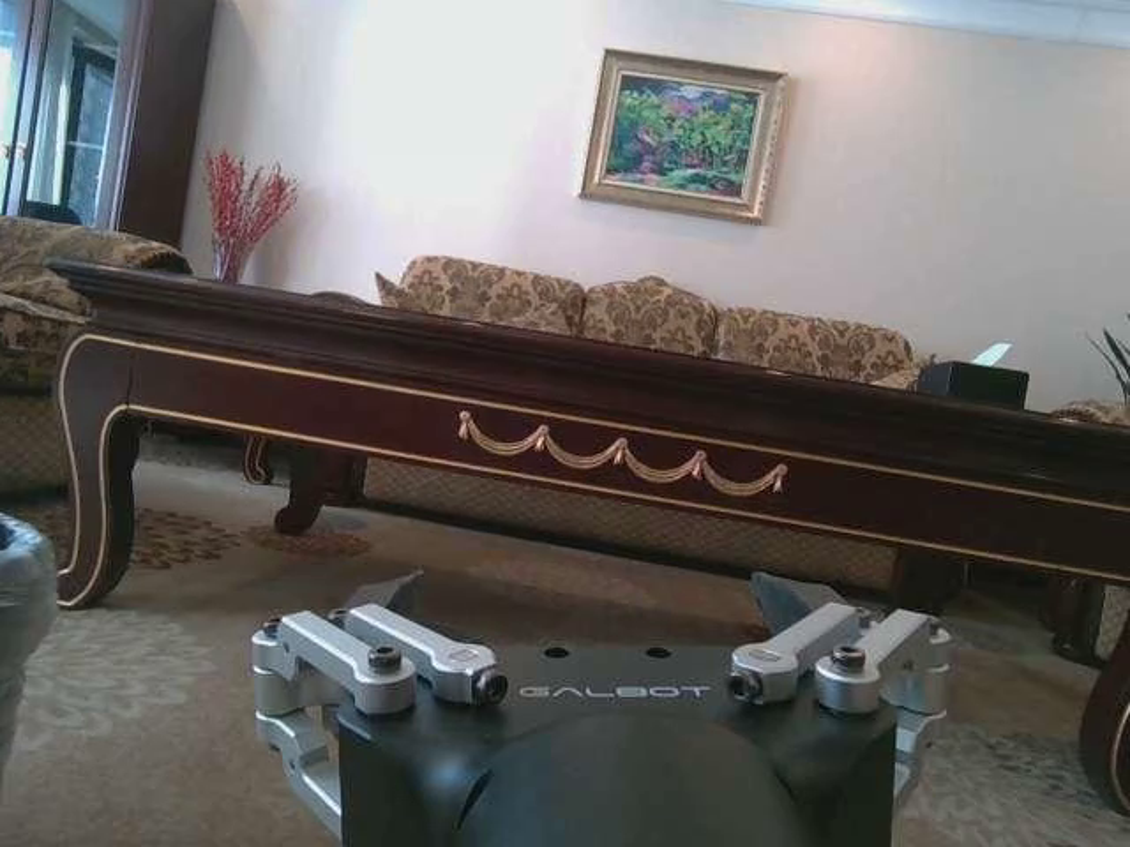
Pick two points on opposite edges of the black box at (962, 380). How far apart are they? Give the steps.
Physical size ≈ 16.6 cm
Edges: (920, 374), (1025, 391)
Size in the image = √((1025 − 920)² + (391 − 374)²) = 106 px
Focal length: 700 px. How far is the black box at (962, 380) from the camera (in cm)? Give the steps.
Depth = focal length × physical size ÷ size in the image = 700 × 16.6 ÷ 106 = 109.6 cm
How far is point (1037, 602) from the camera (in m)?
2.482
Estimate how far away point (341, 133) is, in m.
3.108
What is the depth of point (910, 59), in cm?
292.4
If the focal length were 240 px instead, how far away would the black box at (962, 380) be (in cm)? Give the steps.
Depth = focal length × physical size ÷ size in the image = 240 × 16.6 ÷ 106 = 37.6 cm
